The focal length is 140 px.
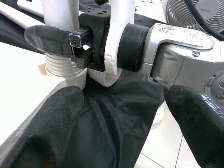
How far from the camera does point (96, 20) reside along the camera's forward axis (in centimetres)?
11.7

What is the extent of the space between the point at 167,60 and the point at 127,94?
0.129m

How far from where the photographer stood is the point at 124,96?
0.233 metres

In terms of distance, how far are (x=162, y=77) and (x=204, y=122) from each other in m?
0.065

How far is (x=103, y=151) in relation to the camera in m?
0.165

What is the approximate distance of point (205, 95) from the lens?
7.3 centimetres

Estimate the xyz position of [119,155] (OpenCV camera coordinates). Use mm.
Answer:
(6, 85, 166)

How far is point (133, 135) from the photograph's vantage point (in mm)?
189

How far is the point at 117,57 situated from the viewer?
0.402 feet

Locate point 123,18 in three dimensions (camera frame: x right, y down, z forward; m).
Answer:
(0.008, -0.052, 0.114)

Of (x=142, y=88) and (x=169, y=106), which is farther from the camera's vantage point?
(x=142, y=88)

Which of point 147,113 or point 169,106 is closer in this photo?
point 169,106

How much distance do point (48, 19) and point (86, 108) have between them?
0.121 meters

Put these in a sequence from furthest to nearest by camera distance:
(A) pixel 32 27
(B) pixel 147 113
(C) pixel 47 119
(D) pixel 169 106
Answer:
(B) pixel 147 113 → (A) pixel 32 27 → (D) pixel 169 106 → (C) pixel 47 119

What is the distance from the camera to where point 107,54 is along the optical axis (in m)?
0.118

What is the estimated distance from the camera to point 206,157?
0.209ft

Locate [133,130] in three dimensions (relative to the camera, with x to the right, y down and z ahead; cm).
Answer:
(2.7, 6.3, 19.4)

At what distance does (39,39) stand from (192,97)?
135 millimetres

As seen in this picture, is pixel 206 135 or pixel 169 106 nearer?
pixel 206 135

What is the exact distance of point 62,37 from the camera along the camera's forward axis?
0.123 meters

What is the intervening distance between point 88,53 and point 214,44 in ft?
0.340

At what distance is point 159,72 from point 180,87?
0.039 m

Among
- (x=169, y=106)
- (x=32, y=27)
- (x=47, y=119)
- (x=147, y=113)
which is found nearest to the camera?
(x=47, y=119)
